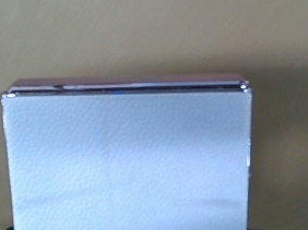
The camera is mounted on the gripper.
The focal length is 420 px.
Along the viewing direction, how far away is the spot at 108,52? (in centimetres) It's 16.7 cm away.
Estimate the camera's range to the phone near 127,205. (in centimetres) Around 13.1 cm.
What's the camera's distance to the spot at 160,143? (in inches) I'd say 5.0 in.
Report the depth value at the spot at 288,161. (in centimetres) It's about 17.4 cm away.
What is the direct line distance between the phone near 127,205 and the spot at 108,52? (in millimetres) I'd say 64 mm.
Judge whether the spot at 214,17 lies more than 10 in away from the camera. nope
